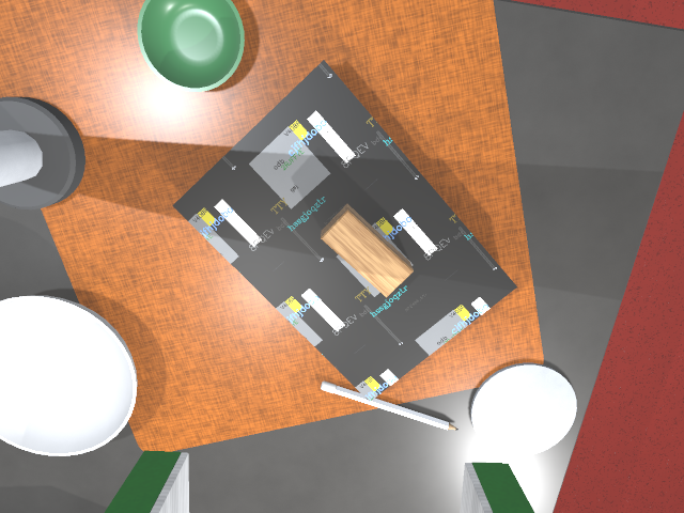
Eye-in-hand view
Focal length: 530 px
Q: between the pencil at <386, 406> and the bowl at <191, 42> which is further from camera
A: The pencil.
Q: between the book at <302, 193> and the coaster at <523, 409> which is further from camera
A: The coaster.
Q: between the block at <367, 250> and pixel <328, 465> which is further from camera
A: Pixel <328, 465>.
